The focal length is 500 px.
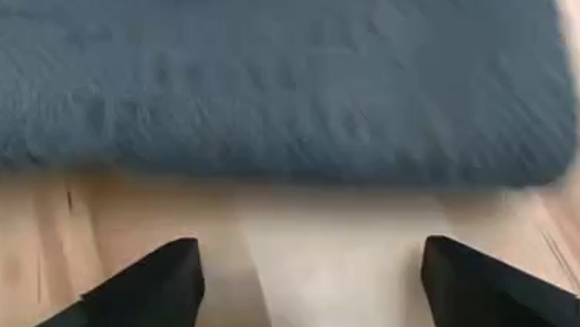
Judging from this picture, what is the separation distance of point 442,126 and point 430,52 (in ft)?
0.060

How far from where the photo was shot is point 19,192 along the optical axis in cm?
10.5

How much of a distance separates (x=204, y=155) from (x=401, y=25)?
54mm

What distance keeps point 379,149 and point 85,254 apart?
6.5cm

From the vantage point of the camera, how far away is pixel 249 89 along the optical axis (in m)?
0.105

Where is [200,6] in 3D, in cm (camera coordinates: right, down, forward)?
(-2.1, -3.6, 11.3)

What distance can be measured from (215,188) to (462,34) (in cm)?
6.5

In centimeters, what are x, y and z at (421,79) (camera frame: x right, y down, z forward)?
(2.8, -1.8, 10.9)

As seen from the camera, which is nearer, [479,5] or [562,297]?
[562,297]

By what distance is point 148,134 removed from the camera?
0.324 feet

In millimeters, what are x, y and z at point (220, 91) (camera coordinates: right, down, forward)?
(-15, -15, 104)

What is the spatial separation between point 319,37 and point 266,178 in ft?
0.112

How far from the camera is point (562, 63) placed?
0.369 ft

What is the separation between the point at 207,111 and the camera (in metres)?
0.102

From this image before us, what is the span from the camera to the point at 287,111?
104mm

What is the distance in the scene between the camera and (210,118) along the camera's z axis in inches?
3.98

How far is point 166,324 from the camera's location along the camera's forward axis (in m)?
0.078

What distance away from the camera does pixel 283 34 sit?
4.38 inches

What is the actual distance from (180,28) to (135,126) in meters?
0.026

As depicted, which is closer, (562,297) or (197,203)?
(562,297)

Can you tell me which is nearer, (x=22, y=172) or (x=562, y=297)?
(x=562, y=297)
